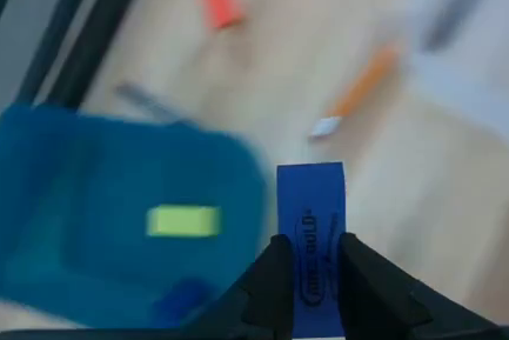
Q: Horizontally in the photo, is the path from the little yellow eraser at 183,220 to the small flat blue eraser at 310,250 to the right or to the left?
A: Right
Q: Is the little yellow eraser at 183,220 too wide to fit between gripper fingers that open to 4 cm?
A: Nope
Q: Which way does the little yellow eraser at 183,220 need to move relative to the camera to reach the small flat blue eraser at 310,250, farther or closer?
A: Closer
